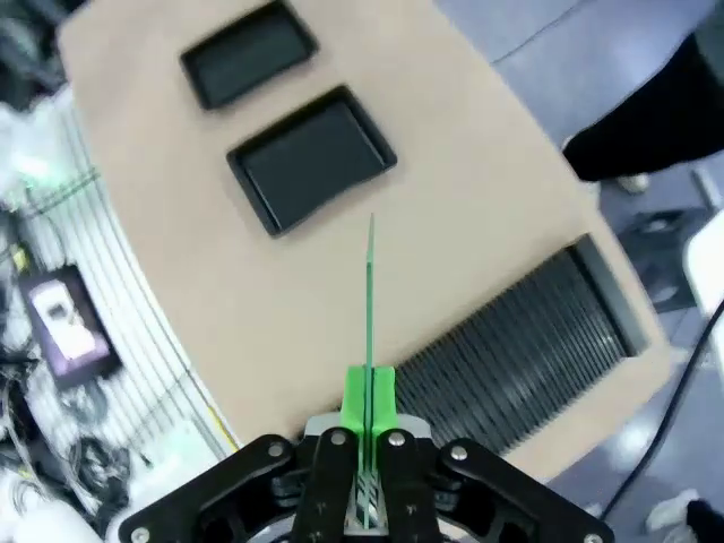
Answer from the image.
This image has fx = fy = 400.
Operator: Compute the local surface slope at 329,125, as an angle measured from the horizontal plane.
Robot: roughly 2 degrees
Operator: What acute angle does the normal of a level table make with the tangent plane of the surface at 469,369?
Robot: roughly 89 degrees
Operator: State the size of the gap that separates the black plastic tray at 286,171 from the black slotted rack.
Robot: roughly 212 mm
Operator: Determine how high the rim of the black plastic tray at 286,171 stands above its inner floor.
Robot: roughly 28 mm
